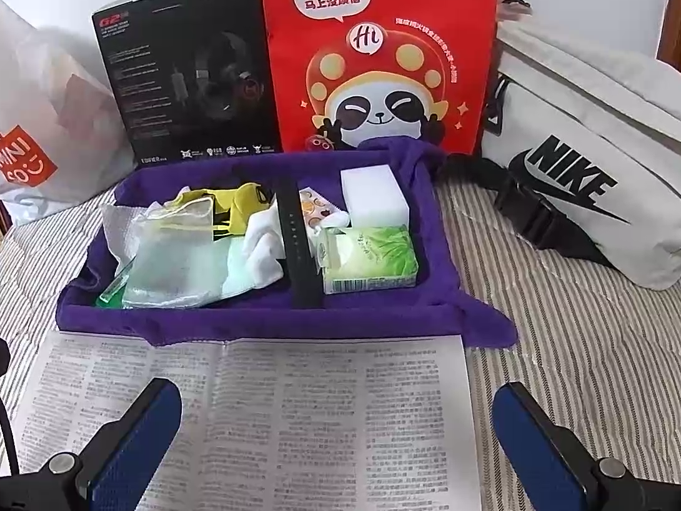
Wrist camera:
[request] Determine the physical width of the white sponge block.
[reply] 5 centimetres
[request] What is the true 3D distance from the white sponge block at x=373, y=194 to the green tissue pack at x=370, y=259?
[reply] 8 centimetres
[request] How far from the newspaper sheet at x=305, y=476 is the yellow pouch at x=239, y=206?
[reply] 23 centimetres
[request] Estimate, in the real 3D scene, the distance from the purple cloth-lined tray at x=261, y=326 to the black strap at x=298, y=250.
[reply] 8 centimetres
[request] How far does the camera sit from the yellow pouch?
[reply] 33 centimetres
[request] From the camera's point of view, which is nearer: the newspaper sheet or the purple cloth-lined tray?
[reply] The newspaper sheet
